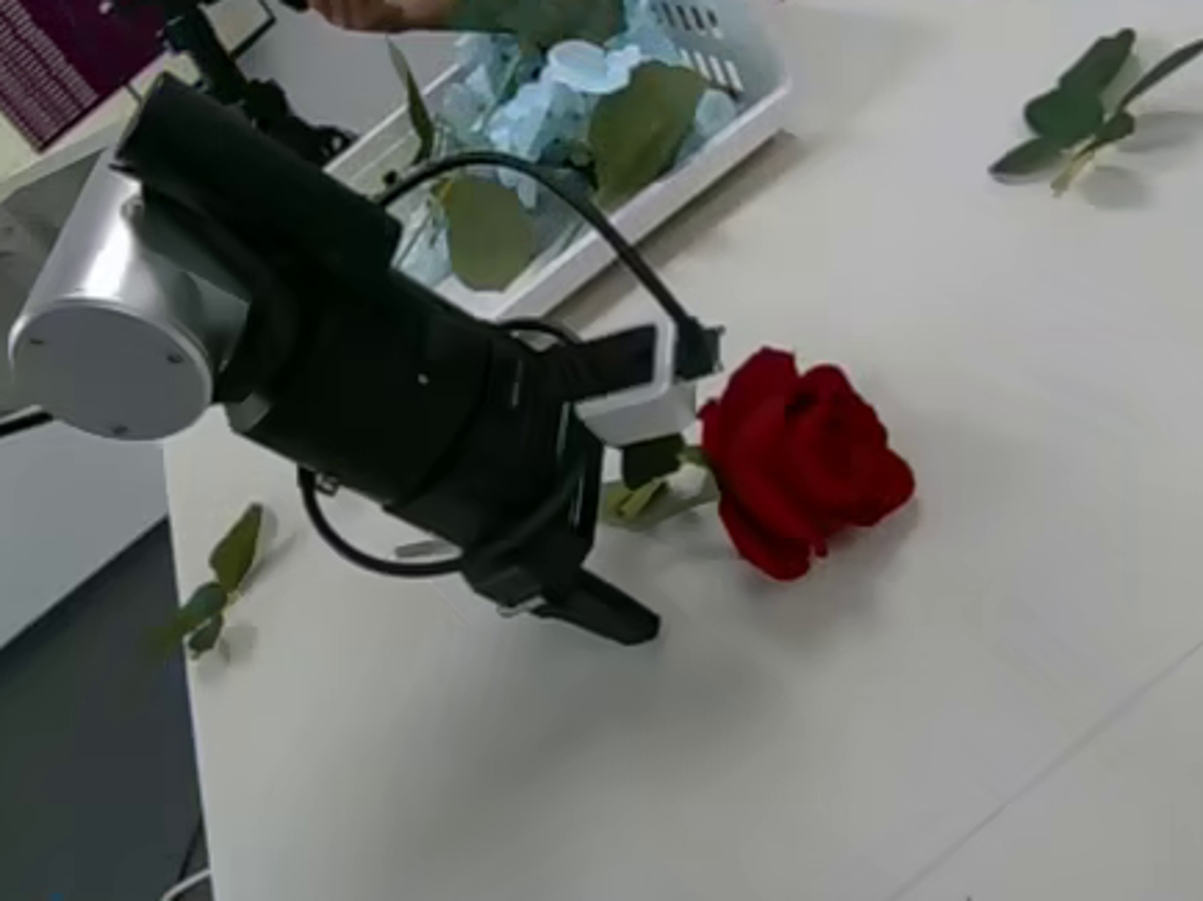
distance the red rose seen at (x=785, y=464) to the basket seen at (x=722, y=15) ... 17.1 inches.
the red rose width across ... 2.8 inches.
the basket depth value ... 29.3 inches.
